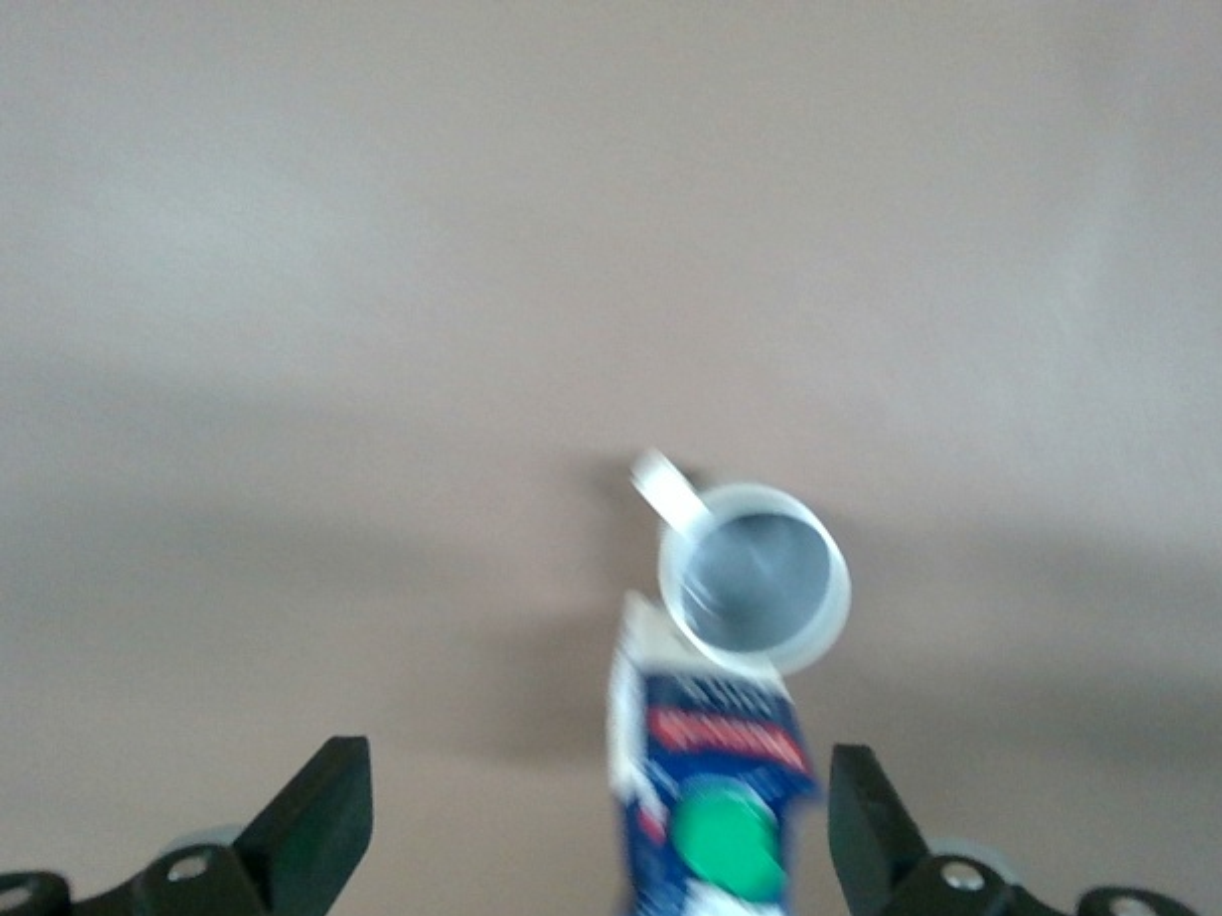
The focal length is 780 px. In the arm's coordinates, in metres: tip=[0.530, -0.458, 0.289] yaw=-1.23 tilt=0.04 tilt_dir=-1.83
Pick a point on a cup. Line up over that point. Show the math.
Cup: pixel (755, 580)
Spot straight below the gripper: (618, 547)
Offset right in the image ~ 0.078 m
Offset up in the image ~ -0.021 m
Image right, in the arm's axes = (cos(yaw), sin(yaw)) = (cos(-1.23), sin(-1.23)) = (0.334, -0.942)
Image up, in the arm's axes = (-sin(yaw), cos(yaw)) = (0.942, 0.334)
Move = offset right * image right + offset up * image up = 0.078 * (0.334, -0.942) + (-0.021) * (0.942, 0.334) = (0.006, -0.080) m
New position = tip + move = (0.530, -0.458) + (0.006, -0.080) = (0.536, -0.538) m
Distance to move = sqrt(0.006**2 + (-0.080)**2) = 0.080 m
Already lined up (within 0.02 m)? 0.080 >= 0.02, so no
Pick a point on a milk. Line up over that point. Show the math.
Milk: pixel (709, 826)
Spot straight below the gripper: (618, 547)
Offset right in the image ~ 0.033 m
Offset up in the image ~ -0.077 m
Image right, in the arm's axes = (cos(yaw), sin(yaw)) = (cos(-1.23), sin(-1.23)) = (0.334, -0.942)
Image up, in the arm's axes = (-sin(yaw), cos(yaw)) = (0.942, 0.334)
Move = offset right * image right + offset up * image up = 0.033 * (0.334, -0.942) + (-0.077) * (0.942, 0.334) = (-0.062, -0.057) m
New position = tip + move = (0.530, -0.458) + (-0.062, -0.057) = (0.468, -0.515) m
Distance to move = sqrt((-0.062)**2 + (-0.057)**2) = 0.084 m
Already lined up (within 0.02 m)? 0.084 >= 0.02, so no
